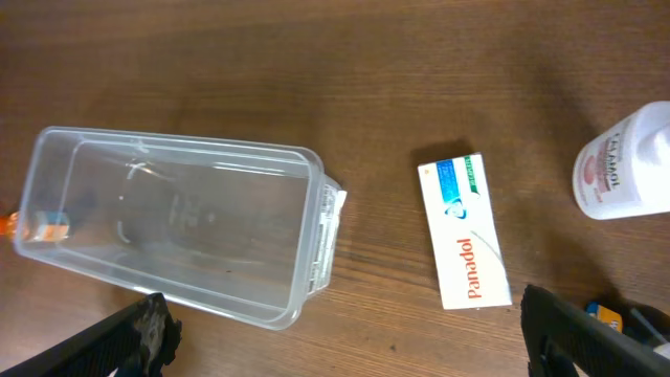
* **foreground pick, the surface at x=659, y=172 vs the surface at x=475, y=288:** the surface at x=659, y=172
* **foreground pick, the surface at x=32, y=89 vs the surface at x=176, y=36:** the surface at x=176, y=36
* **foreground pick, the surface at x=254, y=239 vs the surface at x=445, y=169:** the surface at x=445, y=169
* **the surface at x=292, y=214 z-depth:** 35.5 centimeters
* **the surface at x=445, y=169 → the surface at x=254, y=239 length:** 20.8 centimeters
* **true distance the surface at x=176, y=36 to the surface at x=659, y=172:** 50.5 centimeters
